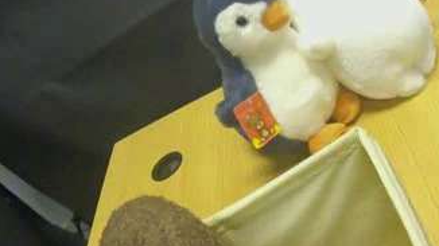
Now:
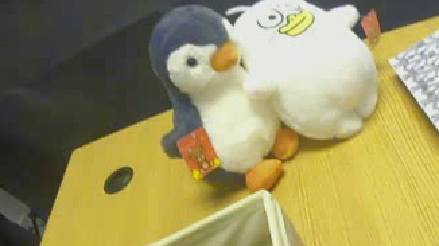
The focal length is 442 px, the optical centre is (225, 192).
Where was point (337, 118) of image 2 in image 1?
[399, 75]
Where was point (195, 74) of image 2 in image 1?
[247, 34]
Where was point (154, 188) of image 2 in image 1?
[207, 169]
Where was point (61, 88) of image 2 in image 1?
[96, 80]
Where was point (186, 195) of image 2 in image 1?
[243, 171]
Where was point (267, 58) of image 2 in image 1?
[318, 17]
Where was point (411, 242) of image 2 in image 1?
out of view
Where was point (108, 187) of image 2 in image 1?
[156, 174]
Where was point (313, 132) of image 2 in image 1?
[374, 91]
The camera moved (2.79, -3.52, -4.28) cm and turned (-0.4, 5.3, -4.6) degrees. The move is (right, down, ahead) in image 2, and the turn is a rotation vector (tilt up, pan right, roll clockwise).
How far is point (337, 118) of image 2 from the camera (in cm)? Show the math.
Match in image 1: (399, 75)
Lens distortion: too large to triangulate
Depth by eye: about 48.1 cm
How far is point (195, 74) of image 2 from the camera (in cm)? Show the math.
Match in image 1: (247, 34)
Lens distortion: too large to triangulate
Depth by eye: about 43.7 cm
